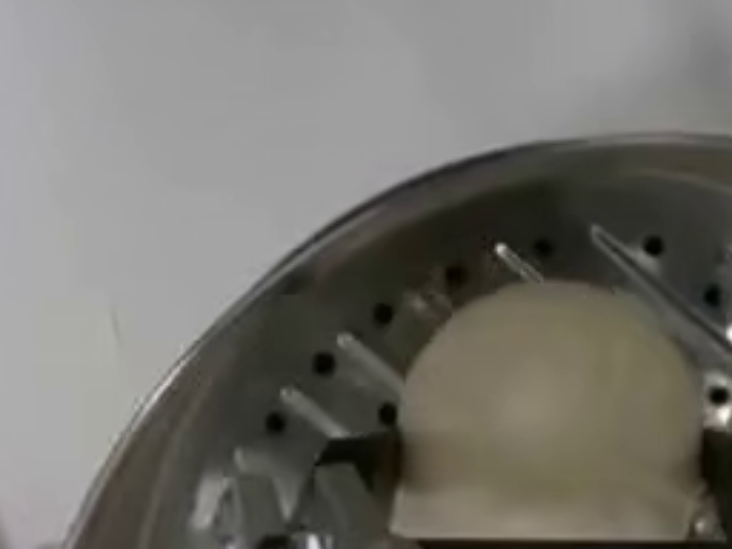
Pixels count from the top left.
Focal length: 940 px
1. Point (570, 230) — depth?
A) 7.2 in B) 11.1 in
B
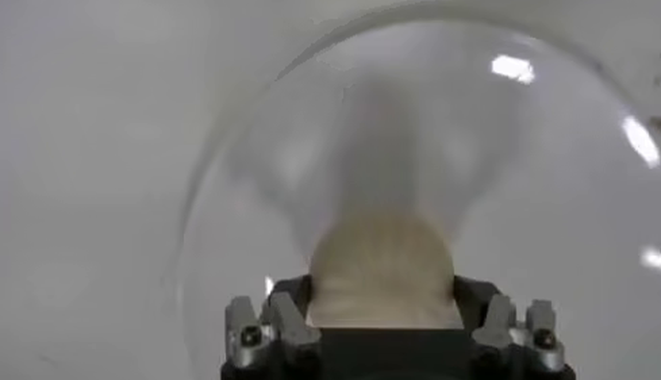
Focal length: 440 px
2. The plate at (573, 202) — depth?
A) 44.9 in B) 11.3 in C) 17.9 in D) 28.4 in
B
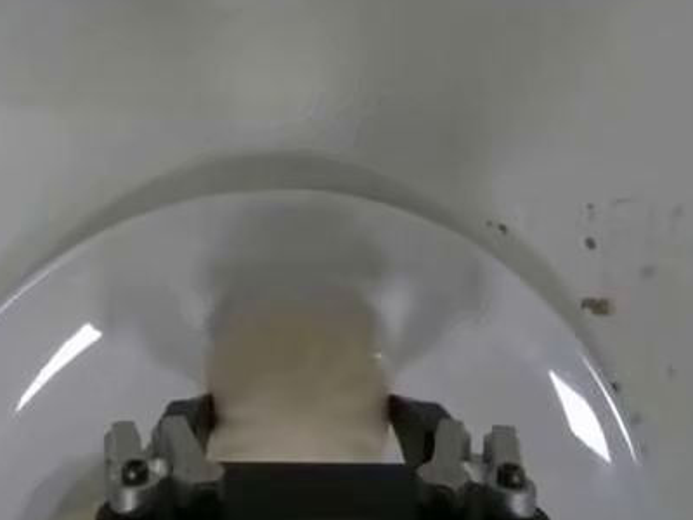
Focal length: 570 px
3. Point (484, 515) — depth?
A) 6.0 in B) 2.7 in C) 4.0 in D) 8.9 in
A
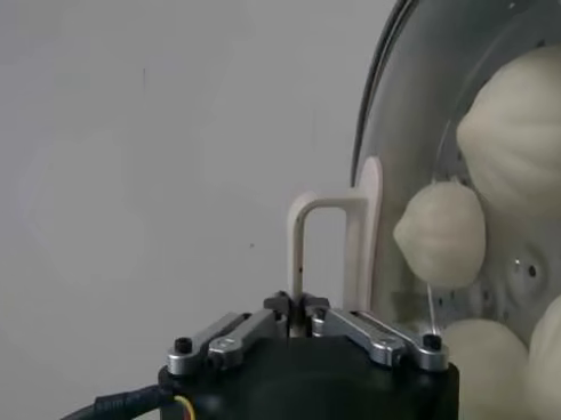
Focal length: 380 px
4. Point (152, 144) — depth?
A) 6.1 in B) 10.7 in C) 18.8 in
C
